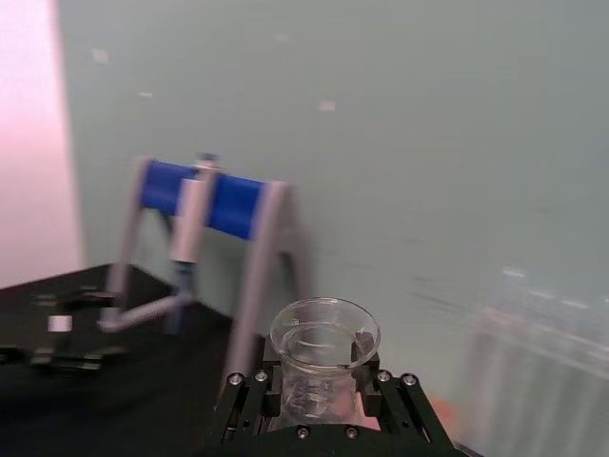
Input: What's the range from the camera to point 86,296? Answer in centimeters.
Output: 41.2 cm.
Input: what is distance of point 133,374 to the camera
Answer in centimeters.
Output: Somewhere near 49.4 cm.
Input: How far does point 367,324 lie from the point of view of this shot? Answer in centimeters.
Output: Estimated at 15.8 cm.
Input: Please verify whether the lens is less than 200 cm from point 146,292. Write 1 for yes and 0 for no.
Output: 1
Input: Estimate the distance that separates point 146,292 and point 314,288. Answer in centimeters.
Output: Estimated: 38.3 cm.
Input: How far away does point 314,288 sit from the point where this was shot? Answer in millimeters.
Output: 524 mm.
